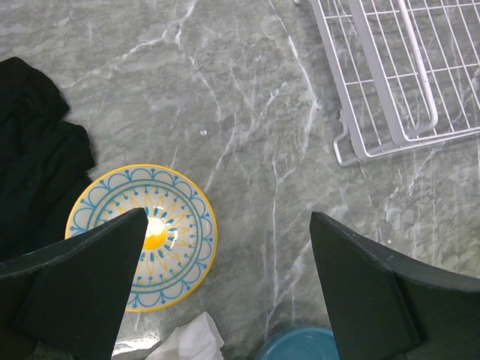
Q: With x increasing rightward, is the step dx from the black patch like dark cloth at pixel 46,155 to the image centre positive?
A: yes
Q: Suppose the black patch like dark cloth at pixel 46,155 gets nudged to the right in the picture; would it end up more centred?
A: yes
